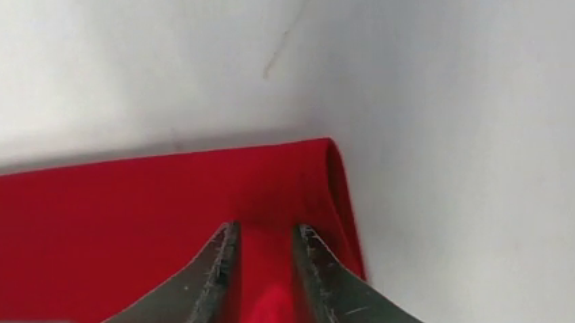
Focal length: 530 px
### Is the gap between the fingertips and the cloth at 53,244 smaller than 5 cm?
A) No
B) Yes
A

